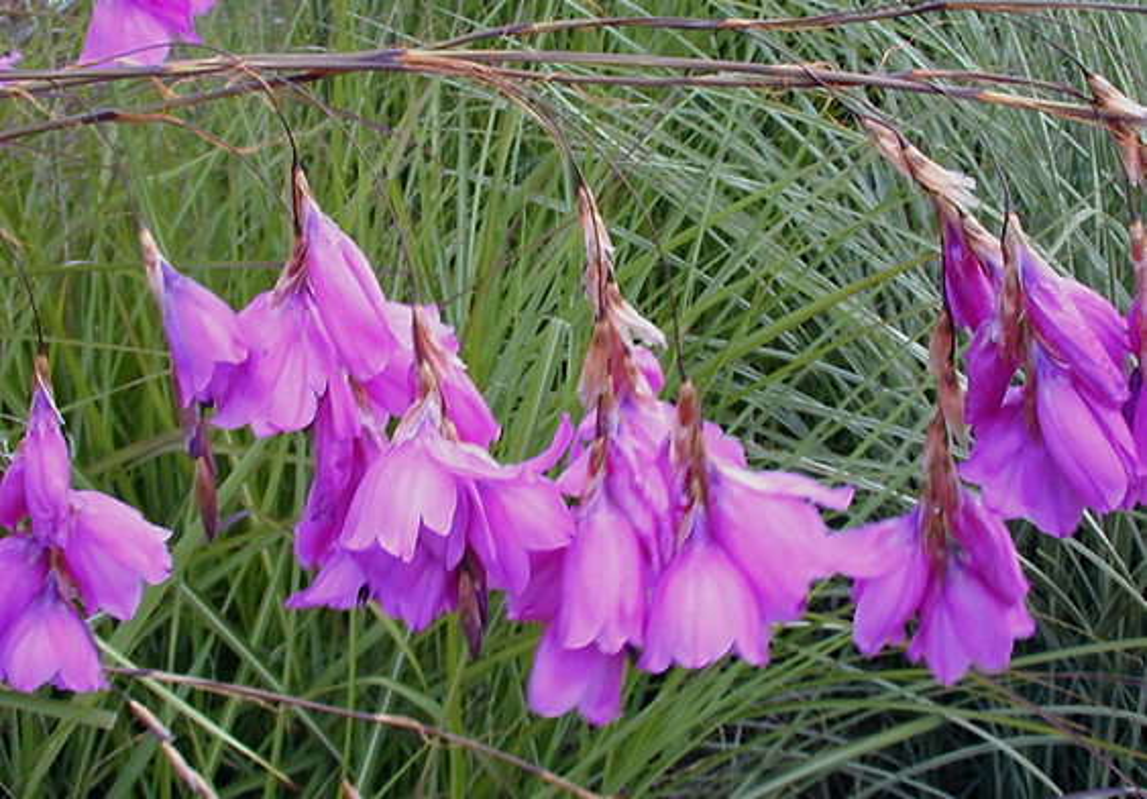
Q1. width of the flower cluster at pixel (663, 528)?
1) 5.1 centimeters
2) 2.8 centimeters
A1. 1

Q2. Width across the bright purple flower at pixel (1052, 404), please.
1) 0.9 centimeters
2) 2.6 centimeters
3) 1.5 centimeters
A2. 2

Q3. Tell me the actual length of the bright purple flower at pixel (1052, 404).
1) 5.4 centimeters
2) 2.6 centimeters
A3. 1

